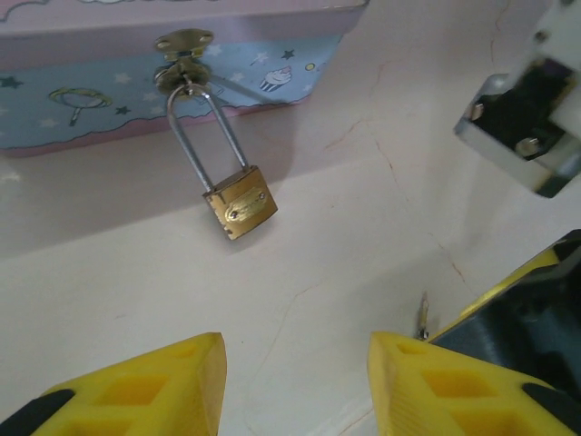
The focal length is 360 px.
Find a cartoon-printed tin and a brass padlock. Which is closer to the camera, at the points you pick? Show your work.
Cartoon-printed tin: pixel (82, 59), depth ≈ 12.2 cm
Brass padlock: pixel (241, 200), depth ≈ 17.0 cm
Compare the depths: 12.2 < 17.0
Closer: cartoon-printed tin
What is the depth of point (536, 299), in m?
0.096
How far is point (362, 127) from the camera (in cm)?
22.8
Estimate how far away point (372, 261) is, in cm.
20.2
